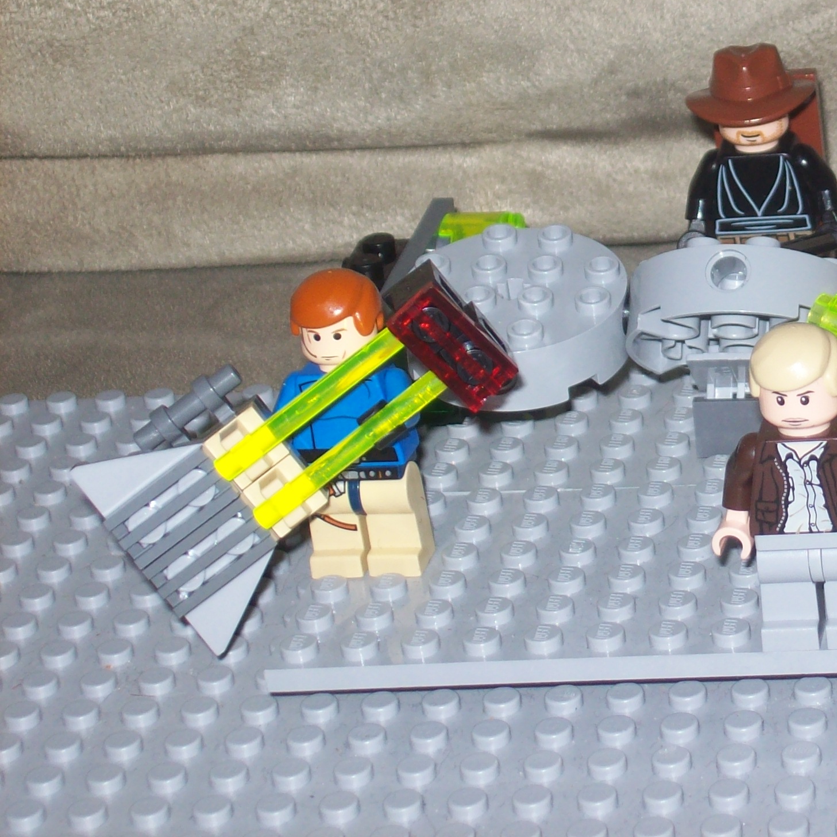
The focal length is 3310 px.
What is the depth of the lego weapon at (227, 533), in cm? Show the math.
Endpoints: (141, 573), (451, 284)
Real size ≈ 5.5 cm
Size in the image = sqrt((451 - 141)^2 + (573 - 284)^2) = 424 px
Depth = focal length * real size / size in the image = 3310 * 5.5 / 424 = 42.9 cm
